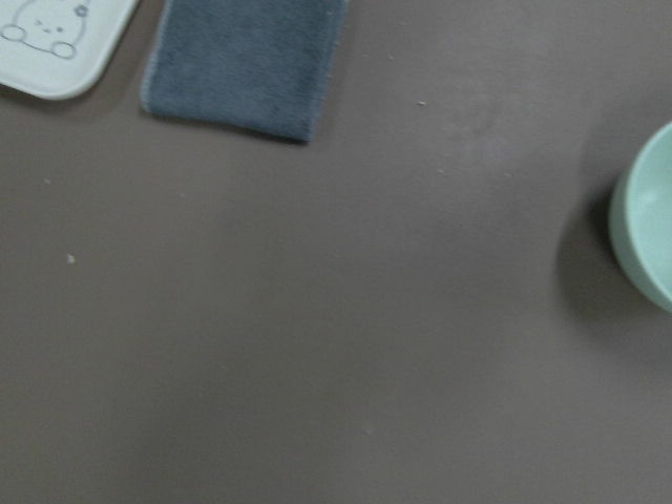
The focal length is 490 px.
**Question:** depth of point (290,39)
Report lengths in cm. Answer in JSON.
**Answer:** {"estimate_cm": 34}

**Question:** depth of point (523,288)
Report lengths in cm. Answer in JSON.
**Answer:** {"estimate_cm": 32}

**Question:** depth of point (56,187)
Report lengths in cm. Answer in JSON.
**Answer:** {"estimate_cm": 34}

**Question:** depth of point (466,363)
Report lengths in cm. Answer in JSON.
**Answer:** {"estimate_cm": 32}

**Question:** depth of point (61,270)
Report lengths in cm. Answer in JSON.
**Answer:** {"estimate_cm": 33}

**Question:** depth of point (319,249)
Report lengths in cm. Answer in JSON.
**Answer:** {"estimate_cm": 33}

